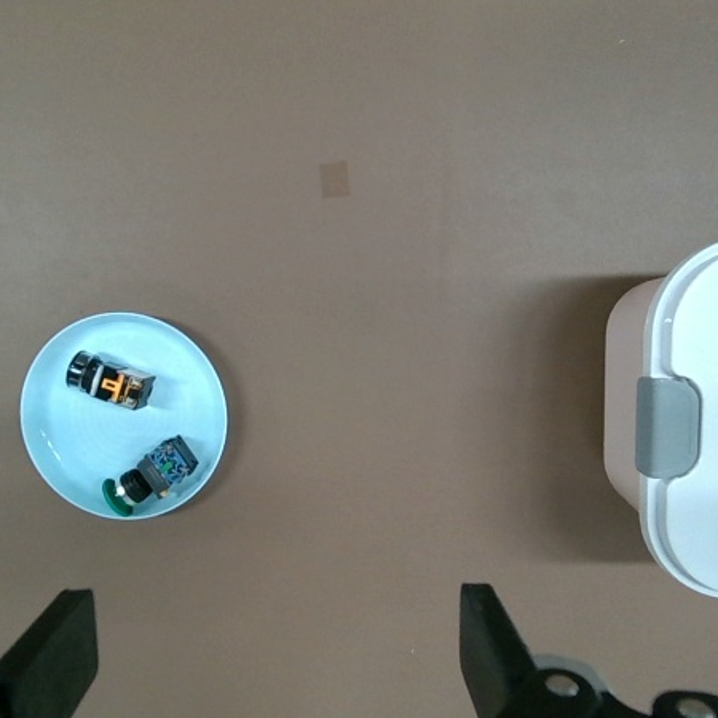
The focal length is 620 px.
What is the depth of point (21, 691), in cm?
11.5
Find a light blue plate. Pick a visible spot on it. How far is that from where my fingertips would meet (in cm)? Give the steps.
Where the fingertips would meet: pixel (282, 598), depth ≈ 16.4 cm
Light blue plate: pixel (83, 441), depth ≈ 56.6 cm
Ahead = object depth - fingertip depth = 56.6 - 16.4 = 40.2 cm
Right of the fingertips ≈ -20.7 cm
Down from the fingertips ≈ 0.8 cm
Straight-line distance = √(ahead² + right² + down²) = √(40.2² + (-20.7)² + 0.8²) = 45.2 cm
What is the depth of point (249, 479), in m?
0.563
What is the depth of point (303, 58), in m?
0.528
